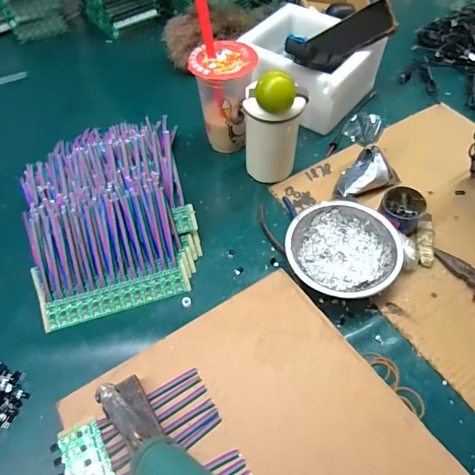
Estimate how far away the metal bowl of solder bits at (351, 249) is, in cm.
44.7
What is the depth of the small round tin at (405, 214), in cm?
47.3
